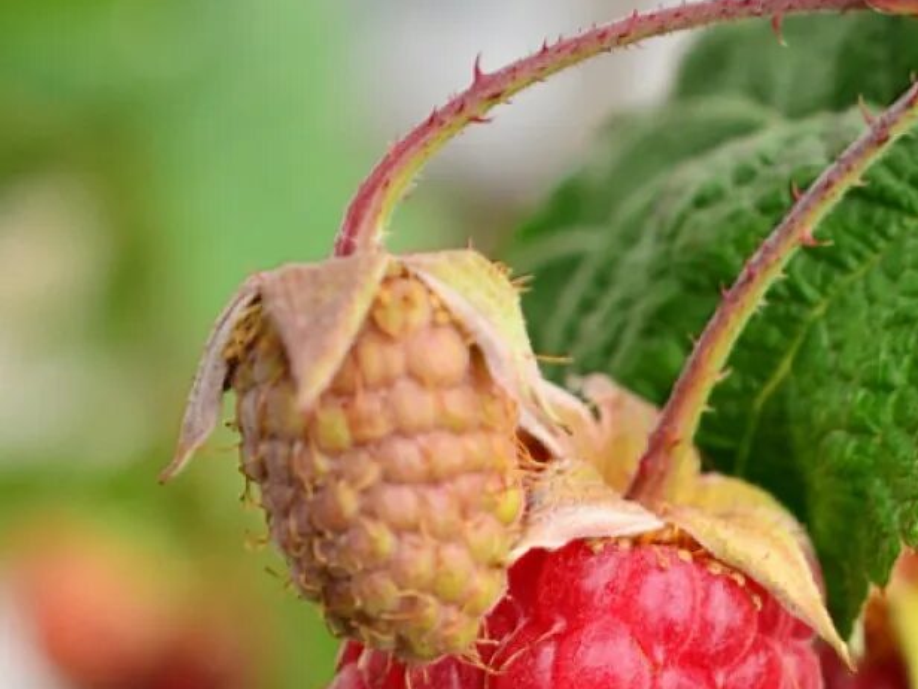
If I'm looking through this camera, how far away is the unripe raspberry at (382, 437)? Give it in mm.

113 mm

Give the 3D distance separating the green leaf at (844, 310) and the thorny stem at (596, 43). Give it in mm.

21 mm

